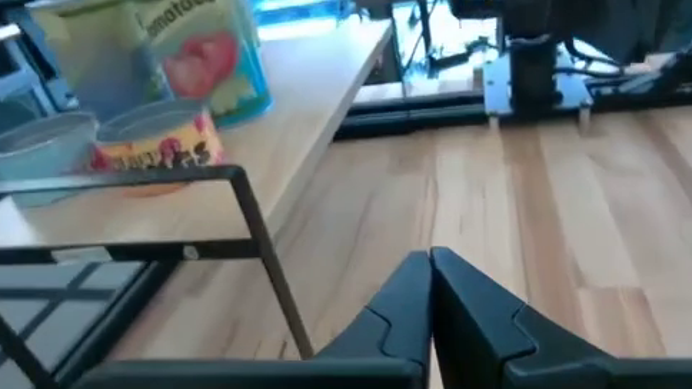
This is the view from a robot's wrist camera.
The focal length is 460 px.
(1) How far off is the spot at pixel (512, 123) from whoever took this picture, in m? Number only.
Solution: 0.56
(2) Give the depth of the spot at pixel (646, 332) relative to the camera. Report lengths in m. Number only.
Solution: 0.28
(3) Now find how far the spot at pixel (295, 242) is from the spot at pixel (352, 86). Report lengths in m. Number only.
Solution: 0.17
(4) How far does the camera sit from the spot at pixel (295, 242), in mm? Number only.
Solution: 451
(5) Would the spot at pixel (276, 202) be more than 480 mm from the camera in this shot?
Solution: No.
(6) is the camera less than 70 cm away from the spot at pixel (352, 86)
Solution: Yes.
